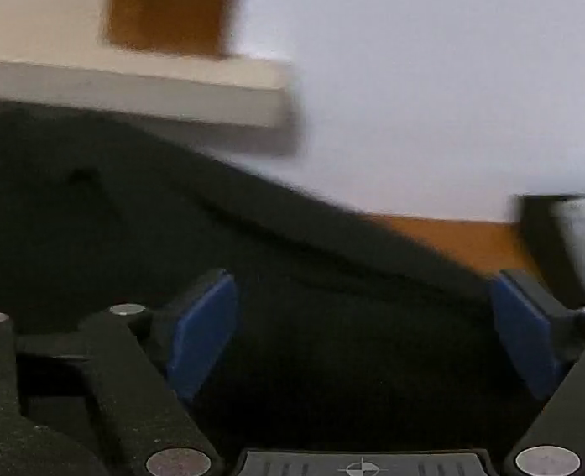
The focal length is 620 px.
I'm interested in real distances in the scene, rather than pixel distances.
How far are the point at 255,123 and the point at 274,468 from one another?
302 millimetres

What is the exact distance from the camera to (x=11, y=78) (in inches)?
11.65

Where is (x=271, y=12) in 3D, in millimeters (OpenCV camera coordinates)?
(-13, -124, 332)

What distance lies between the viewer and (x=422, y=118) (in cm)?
39.2

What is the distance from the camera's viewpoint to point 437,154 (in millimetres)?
412

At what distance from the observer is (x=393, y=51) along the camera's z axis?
0.36 meters

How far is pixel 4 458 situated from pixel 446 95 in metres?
0.37

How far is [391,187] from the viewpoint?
0.43m

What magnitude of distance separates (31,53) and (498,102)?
290 mm

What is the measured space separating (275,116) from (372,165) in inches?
3.60

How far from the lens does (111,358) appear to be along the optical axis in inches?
3.27

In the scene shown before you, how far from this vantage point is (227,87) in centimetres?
32.9

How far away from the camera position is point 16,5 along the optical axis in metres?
0.32

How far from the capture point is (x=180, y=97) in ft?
1.07

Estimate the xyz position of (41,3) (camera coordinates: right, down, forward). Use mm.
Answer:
(-151, -130, 328)

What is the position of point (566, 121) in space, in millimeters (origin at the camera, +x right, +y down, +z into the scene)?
(194, -79, 408)
